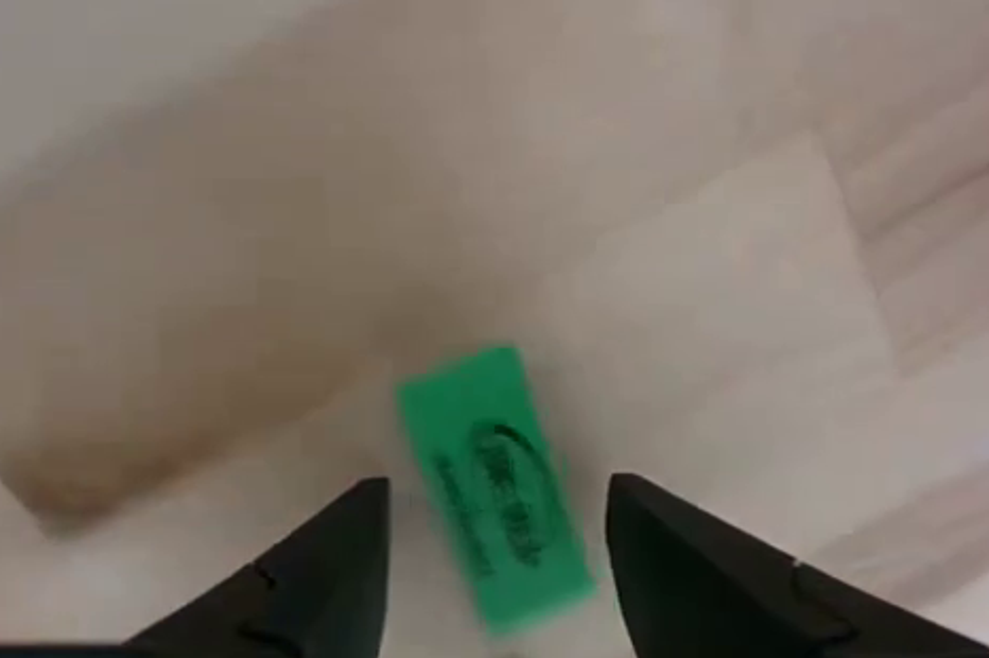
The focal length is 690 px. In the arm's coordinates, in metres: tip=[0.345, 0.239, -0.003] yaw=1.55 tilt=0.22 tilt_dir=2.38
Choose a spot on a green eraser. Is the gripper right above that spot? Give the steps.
Green eraser: at (495, 487)
Going straight down, the gripper lands at: (497, 502)
Error right in the image ≈ 0.000 m
Error up in the image ≈ 0.002 m
Image right, in the arm's axes = (cos(yaw), sin(yaw)) = (cos(1.55), sin(1.55)) = (0.021, 1.000)
Image up, in the arm's axes = (-sin(yaw), cos(yaw)) = (-1.000, 0.021)
Move = error right · image right + error up · image up = 0.000 · (0.021, 1.000) + 0.002 · (-1.000, 0.021) = (-0.002, 0.000) m
Goal = tip + move = (0.345, 0.239) + (-0.002, 0.000) = (0.343, 0.239) m
Distance to move = √((-0.002)² + 0.000²) = 0.002 m
Lined up (within 0.02 m)? 0.002 < 0.02, so yes
